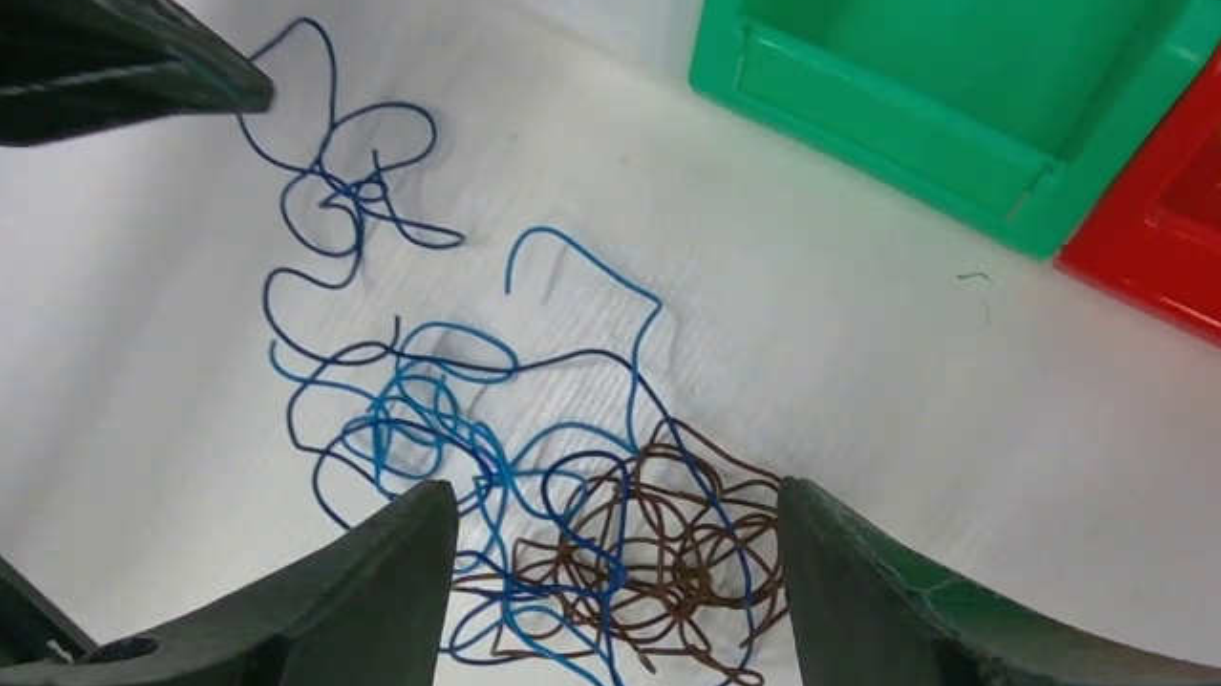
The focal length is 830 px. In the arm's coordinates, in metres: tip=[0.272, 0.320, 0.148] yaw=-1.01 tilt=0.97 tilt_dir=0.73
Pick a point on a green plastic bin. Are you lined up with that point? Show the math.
Green plastic bin: at (977, 64)
Where the gripper would land if it went straight down: (712, 474)
Gap right in the picture: about 0.088 m
Gap up in the picture: about 0.133 m
Picture right, in the arm's axes = (cos(yaw), sin(yaw)) = (cos(-1.01), sin(-1.01)) = (0.532, -0.847)
Picture up, in the arm's axes = (-sin(yaw), cos(yaw)) = (0.847, 0.532)
Move = gap right * picture right + gap up * picture up = 0.088 * (0.532, -0.847) + 0.133 * (0.847, 0.532) = (0.159, -0.004) m
New position = tip + move = (0.272, 0.320) + (0.159, -0.004) = (0.431, 0.316) m
Distance to move = sqrt(0.159^2 + (-0.004)^2) = 0.159 m
Lined up (within 0.02 m)? 0.159 >= 0.02, so no
